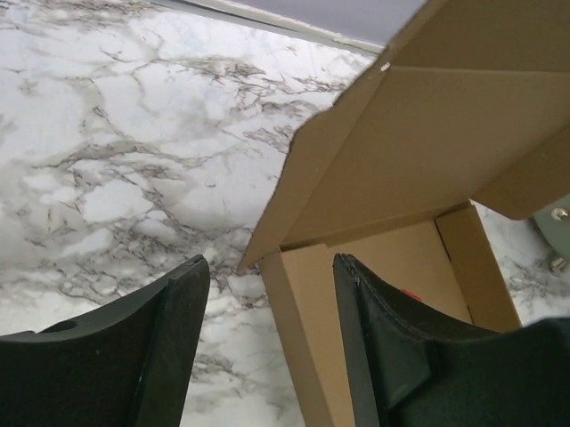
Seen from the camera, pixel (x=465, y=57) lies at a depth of 0.179 metres.
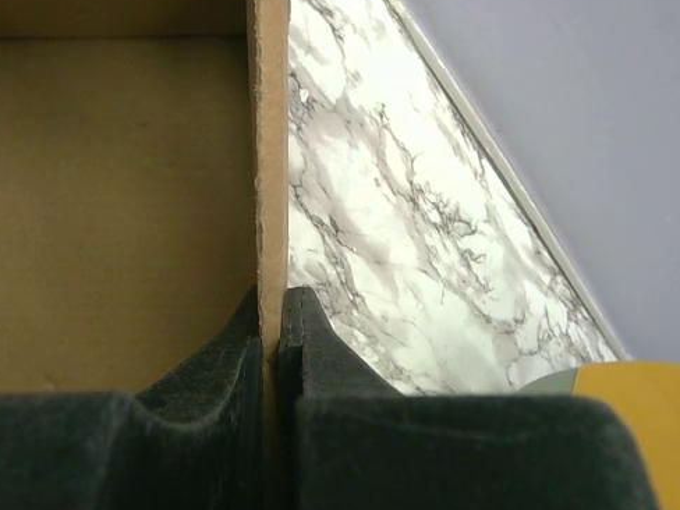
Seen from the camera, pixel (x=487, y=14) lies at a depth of 0.488 metres.
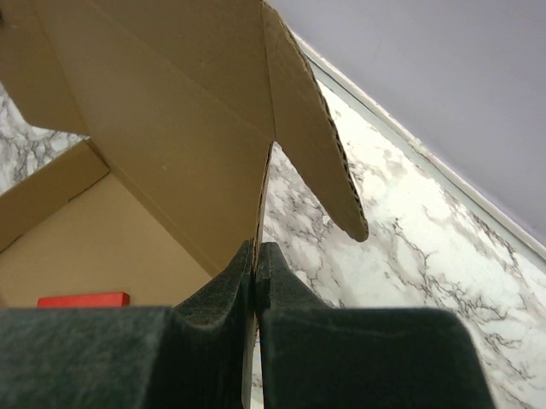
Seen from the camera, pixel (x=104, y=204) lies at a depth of 0.389 metres.
